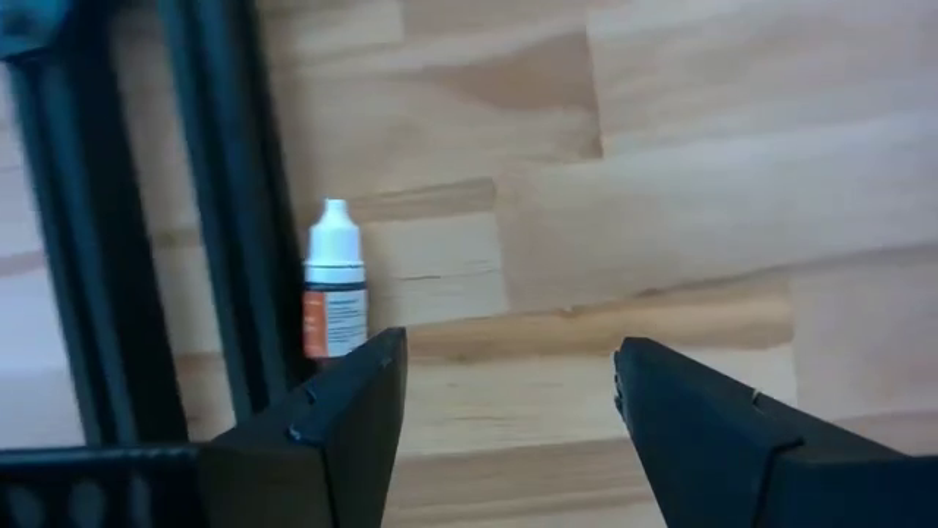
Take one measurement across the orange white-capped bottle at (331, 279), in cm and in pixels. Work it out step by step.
Real size ≈ 2.0 cm
Opposite edges: (305, 279), (364, 279)
Apparent size = 364 − 305 = 59 px
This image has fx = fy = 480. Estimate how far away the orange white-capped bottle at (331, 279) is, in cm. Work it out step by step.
Distance from the camera = focal length × real size / apparent size = 480 × 2.0 / 59 = 16.3 cm
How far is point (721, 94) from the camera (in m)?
0.16
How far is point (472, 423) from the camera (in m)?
0.17
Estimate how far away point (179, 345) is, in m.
0.17
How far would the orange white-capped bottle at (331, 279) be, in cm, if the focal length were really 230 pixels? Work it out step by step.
Distance from the camera = focal length × real size / apparent size = 230 × 2.0 / 59 = 7.8 cm
